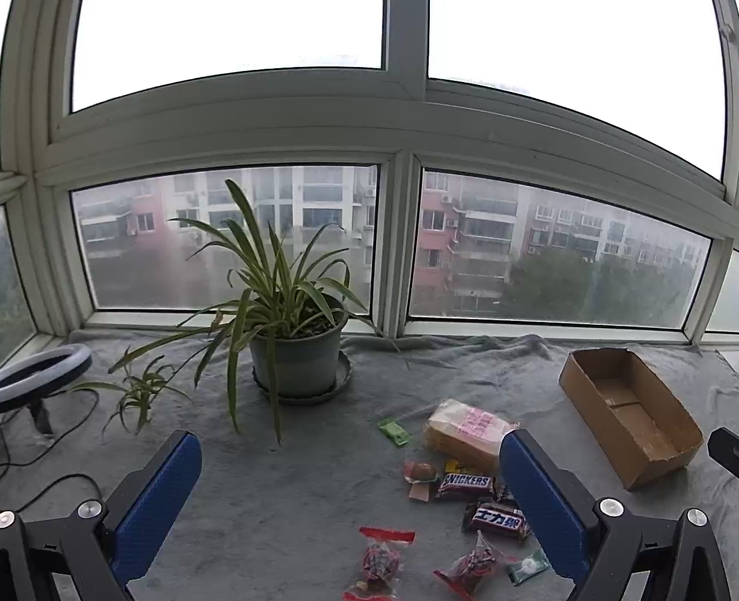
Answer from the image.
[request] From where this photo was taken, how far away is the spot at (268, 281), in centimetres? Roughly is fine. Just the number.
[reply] 43
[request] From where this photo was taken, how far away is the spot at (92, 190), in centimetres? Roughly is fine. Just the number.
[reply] 52
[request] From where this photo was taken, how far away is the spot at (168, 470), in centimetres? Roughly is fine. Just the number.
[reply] 8
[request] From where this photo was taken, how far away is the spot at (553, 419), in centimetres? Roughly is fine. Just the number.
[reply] 46
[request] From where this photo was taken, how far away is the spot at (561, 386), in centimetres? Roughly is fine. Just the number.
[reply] 53
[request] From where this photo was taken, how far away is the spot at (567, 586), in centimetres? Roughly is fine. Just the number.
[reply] 23
